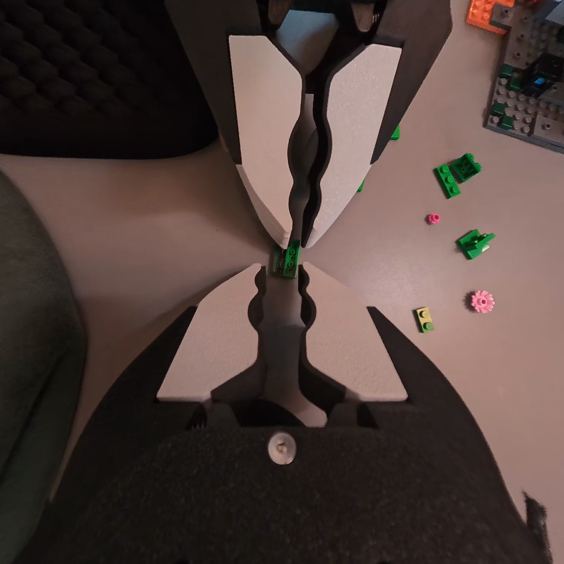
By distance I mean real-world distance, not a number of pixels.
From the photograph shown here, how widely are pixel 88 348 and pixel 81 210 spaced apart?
0.09 metres

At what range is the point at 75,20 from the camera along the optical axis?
14.2cm

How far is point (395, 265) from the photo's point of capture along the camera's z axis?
163mm

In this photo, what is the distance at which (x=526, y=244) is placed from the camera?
0.560 feet

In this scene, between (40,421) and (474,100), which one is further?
(474,100)

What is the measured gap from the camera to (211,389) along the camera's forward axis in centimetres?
6.4

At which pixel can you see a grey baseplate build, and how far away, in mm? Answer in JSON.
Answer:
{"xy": [531, 91], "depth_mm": 174}

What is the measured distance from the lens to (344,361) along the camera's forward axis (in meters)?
0.07

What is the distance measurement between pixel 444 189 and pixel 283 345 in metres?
0.16

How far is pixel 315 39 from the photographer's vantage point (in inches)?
3.88

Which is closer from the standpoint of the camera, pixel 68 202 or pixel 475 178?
pixel 68 202

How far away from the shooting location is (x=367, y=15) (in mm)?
81

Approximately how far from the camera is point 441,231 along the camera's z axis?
16.8cm

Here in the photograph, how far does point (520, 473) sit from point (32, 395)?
28.5 centimetres

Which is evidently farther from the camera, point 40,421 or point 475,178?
point 475,178

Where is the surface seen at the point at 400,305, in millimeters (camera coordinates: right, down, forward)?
(81, 16, 161)

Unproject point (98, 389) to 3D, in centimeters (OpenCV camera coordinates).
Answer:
(-11.1, 6.5, 14.4)

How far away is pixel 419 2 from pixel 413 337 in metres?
0.16
